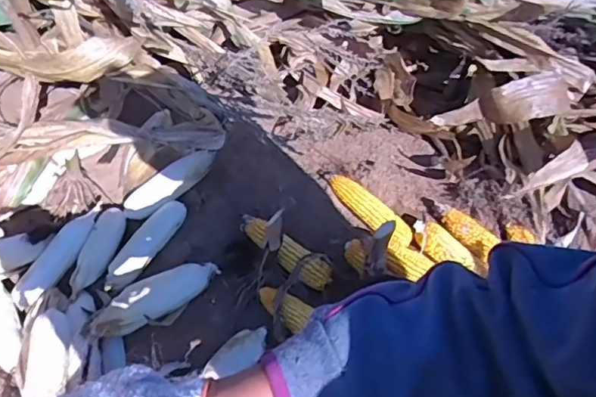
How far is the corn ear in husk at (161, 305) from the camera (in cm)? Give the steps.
Edges: (89, 322), (217, 273)
Actual span ≈ 22.4 cm
Apparent span = √((217 - 89)² + (322 - 273)²) = 137 px
Focal length ≈ 520 px
Distance = focal length · actual span / apparent span = 520 · 22.4 / 137 = 85.0 cm
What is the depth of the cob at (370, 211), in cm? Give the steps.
Edges: (330, 176), (409, 244)
Actual span ≈ 19.5 cm
Apparent span = √((409 - 330)² + (244 - 176)²) = 104 px
Distance = focal length · actual span / apparent span = 520 · 19.5 / 104 = 97.5 cm
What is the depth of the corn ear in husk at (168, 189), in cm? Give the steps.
Edges: (124, 213), (215, 153)
Actual span ≈ 20.6 cm
Apparent span = √((215 - 124)² + (213 - 153)²) = 109 px
Distance = focal length · actual span / apparent span = 520 · 20.6 / 109 = 98.3 cm
